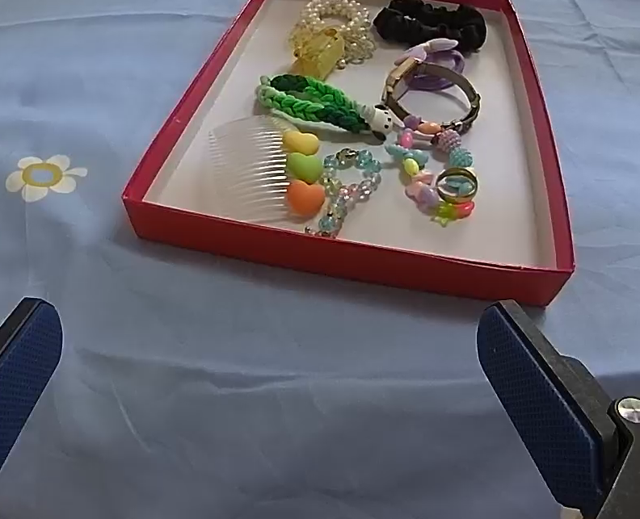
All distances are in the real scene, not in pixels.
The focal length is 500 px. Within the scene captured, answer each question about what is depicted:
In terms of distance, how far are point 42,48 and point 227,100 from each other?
0.195m

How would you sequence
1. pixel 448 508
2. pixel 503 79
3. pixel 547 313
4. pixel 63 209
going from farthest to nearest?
pixel 503 79
pixel 63 209
pixel 547 313
pixel 448 508

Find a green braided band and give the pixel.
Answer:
(313, 106)

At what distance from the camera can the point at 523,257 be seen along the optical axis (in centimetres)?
24.7

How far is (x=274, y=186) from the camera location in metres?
0.264

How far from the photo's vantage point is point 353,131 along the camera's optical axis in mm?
290

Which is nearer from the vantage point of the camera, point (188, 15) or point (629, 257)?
point (629, 257)

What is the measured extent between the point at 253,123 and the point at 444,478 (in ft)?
0.731

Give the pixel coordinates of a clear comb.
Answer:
(248,166)

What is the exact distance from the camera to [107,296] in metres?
0.223

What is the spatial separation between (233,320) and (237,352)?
0.016 meters

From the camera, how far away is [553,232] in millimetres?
240

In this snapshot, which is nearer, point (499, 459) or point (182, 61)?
point (499, 459)

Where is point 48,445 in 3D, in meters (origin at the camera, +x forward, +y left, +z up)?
(0.187, 0.115, -0.089)

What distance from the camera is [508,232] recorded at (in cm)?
25.5

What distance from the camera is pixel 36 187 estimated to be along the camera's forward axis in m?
0.256

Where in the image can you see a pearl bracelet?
(344, 22)

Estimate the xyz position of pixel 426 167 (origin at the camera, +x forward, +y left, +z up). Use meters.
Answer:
(0.281, -0.062, 0.052)

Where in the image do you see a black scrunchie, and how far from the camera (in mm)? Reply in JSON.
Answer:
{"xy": [425, 22], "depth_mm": 366}

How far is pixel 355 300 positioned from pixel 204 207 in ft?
0.311

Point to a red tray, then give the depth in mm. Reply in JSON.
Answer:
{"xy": [542, 148], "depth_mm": 271}

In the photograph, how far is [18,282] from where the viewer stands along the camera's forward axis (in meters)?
0.225
